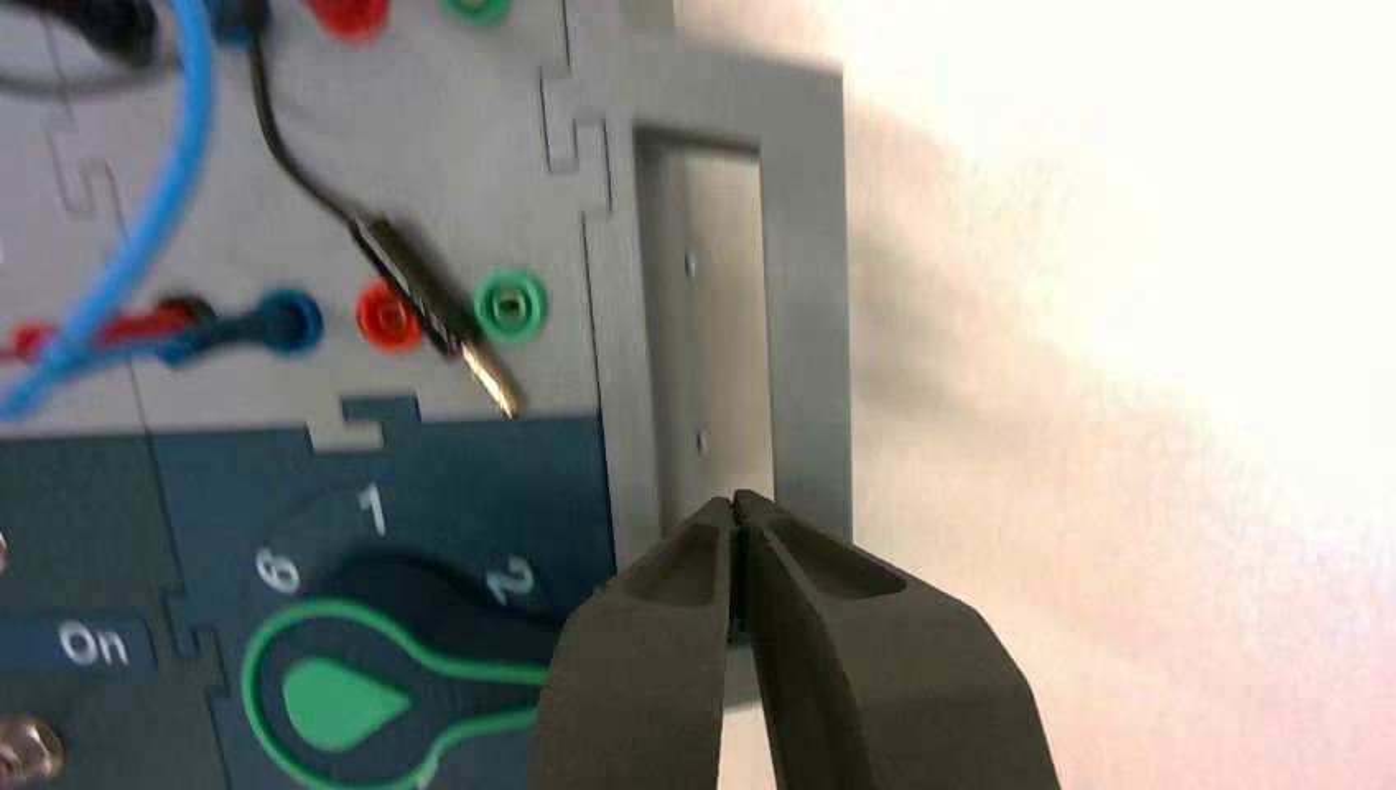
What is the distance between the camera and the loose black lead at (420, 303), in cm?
13.0cm.
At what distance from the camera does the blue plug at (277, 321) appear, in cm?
13.7cm.
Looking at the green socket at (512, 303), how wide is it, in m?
0.014m.
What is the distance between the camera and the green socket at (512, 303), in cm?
13.6cm.
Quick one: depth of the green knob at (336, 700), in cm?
13.3cm.
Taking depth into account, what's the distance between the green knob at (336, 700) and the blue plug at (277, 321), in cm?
7.4cm.
